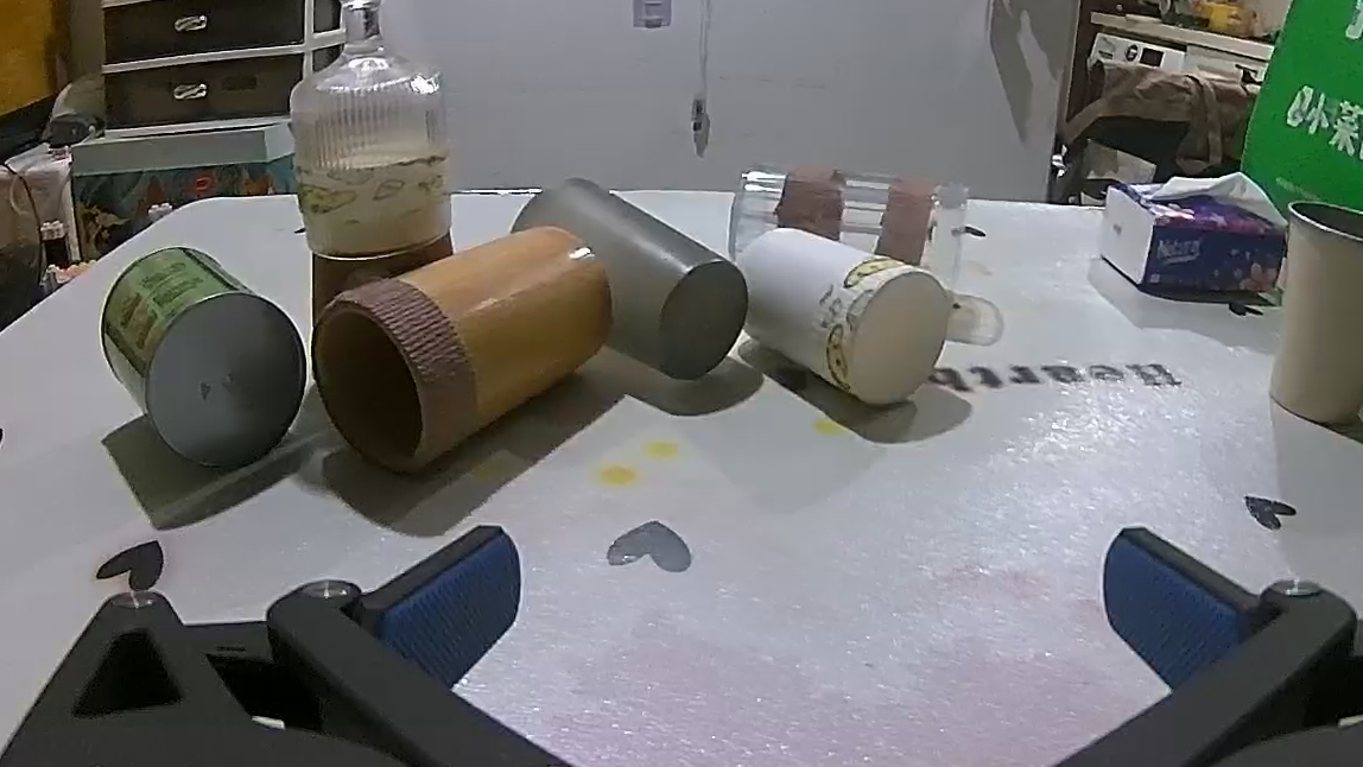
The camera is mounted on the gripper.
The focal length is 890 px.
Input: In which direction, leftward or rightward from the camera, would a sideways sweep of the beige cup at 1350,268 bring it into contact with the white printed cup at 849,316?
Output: Leftward
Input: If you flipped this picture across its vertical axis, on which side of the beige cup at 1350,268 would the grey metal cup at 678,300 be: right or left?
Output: Right
